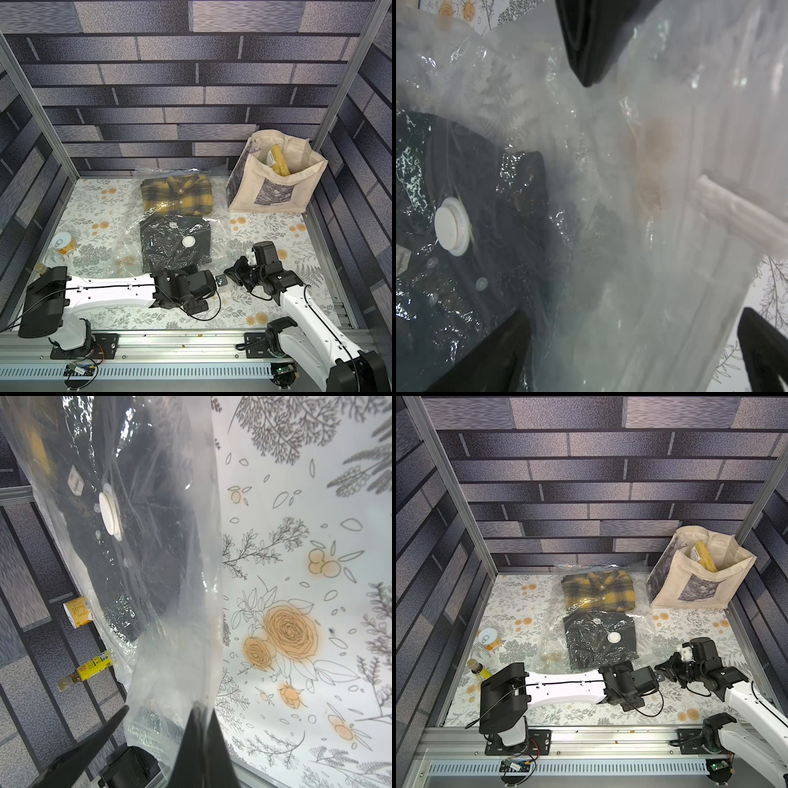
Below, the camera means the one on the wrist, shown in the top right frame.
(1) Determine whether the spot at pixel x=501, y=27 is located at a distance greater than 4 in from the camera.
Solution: yes
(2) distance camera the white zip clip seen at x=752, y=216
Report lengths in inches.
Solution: The white zip clip seen at x=752, y=216 sits about 5.2 in away.
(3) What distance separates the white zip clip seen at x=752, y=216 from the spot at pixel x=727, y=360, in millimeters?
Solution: 97 mm or so.
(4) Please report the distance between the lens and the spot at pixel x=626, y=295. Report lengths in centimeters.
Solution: Looks like 17.9 cm.
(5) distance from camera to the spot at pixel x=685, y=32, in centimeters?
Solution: It's roughly 15.0 cm from the lens.
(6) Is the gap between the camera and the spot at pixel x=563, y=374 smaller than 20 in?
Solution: yes
